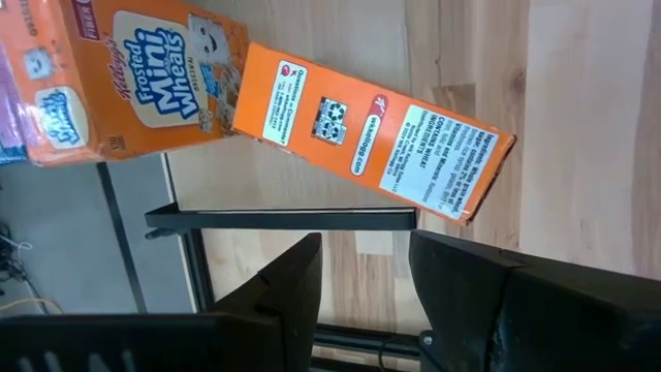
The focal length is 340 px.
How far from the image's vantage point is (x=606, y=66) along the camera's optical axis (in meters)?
0.285

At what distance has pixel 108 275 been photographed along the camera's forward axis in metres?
1.669

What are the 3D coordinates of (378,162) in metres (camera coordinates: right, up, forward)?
(0.019, 0.011, 0.144)

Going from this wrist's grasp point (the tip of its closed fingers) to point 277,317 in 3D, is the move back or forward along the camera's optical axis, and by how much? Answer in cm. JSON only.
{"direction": "back", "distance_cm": 5.2}

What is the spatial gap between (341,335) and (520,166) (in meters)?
0.286

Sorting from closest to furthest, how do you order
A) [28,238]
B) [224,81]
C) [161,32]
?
1. [161,32]
2. [224,81]
3. [28,238]

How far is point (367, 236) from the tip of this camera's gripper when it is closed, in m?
0.289

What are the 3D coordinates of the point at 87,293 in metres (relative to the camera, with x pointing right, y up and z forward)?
(-1.335, -0.568, 1.793)

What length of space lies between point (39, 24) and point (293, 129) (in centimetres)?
10.0

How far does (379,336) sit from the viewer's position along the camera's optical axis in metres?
0.407

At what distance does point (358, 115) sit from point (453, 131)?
0.039 m

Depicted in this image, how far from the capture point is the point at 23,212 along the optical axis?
184.5 cm

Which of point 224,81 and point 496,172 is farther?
point 224,81

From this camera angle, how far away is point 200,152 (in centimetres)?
26.0

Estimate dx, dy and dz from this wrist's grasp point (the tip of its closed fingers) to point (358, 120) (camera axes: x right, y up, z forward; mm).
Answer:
(1, 48, 33)

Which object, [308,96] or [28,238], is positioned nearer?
[308,96]

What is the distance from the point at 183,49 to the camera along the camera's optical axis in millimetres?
171

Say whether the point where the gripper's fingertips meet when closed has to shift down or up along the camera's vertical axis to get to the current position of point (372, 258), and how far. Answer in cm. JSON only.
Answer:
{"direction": "down", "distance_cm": 6.4}

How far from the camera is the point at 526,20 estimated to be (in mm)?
296

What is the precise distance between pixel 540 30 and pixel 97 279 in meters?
2.092

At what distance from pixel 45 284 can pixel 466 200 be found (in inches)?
99.70

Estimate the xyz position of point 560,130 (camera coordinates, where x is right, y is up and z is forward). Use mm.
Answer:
(211, 54, 308)

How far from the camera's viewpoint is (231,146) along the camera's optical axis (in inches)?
9.86

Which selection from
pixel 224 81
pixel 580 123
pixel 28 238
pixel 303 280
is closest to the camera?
pixel 303 280

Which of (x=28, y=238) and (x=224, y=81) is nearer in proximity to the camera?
(x=224, y=81)

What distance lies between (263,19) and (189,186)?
0.140 m

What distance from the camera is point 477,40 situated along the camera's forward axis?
312mm
